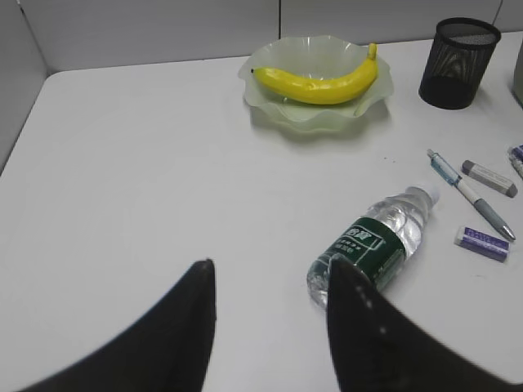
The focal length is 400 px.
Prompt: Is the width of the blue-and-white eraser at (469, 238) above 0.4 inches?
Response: yes

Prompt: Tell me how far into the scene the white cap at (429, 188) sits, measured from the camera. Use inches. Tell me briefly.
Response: About 16.9 inches.

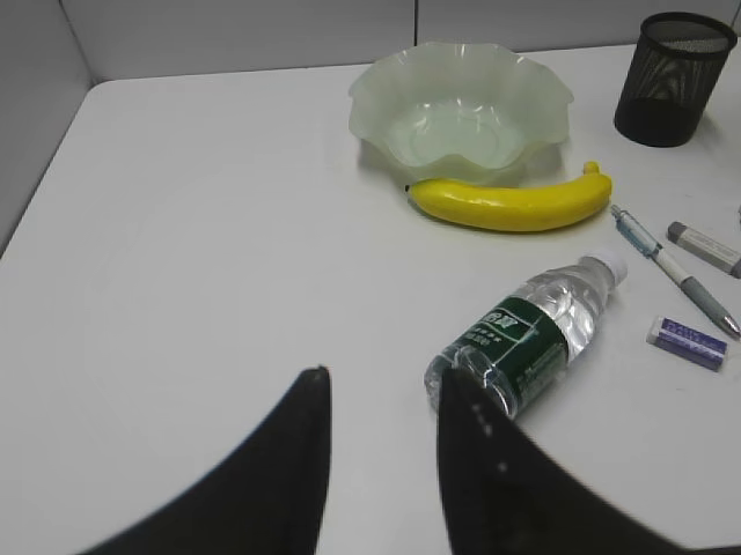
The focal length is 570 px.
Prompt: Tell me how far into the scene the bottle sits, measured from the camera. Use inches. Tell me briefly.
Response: About 13.6 inches.

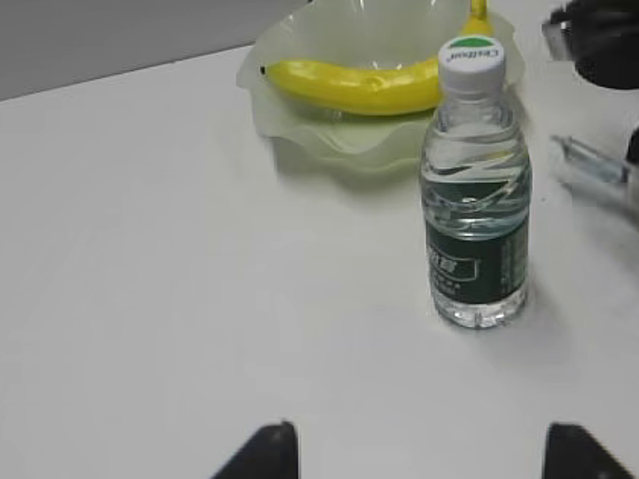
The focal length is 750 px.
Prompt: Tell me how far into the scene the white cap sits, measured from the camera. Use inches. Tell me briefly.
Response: About 12.9 inches.

